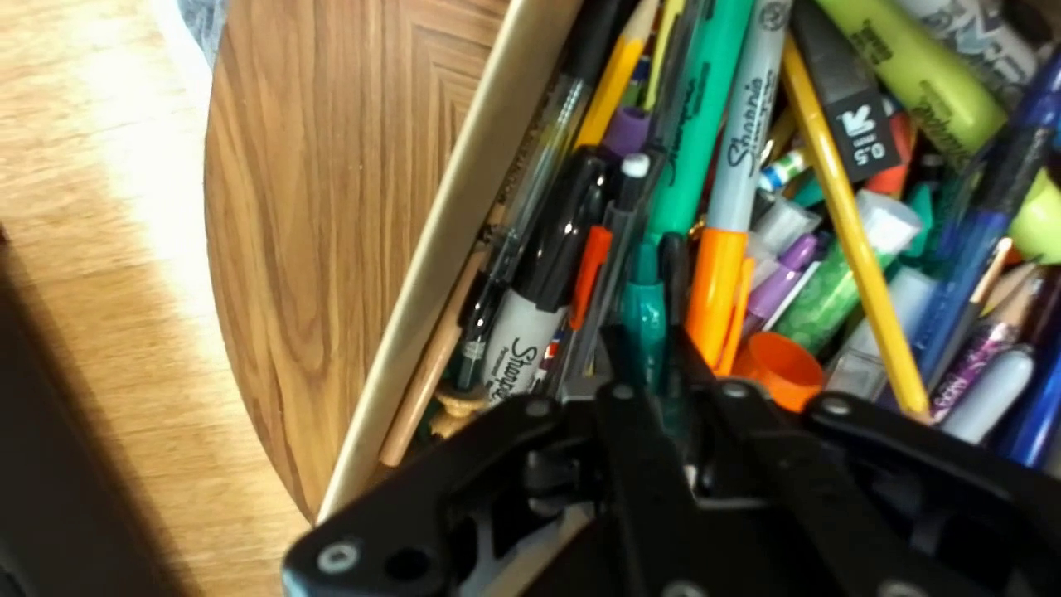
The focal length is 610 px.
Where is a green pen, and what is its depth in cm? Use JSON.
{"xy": [716, 44], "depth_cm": 16.4}
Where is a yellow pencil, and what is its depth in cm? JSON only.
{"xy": [900, 367], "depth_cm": 16.9}
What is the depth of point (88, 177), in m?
1.307
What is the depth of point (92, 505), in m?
1.503
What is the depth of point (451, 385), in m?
0.207
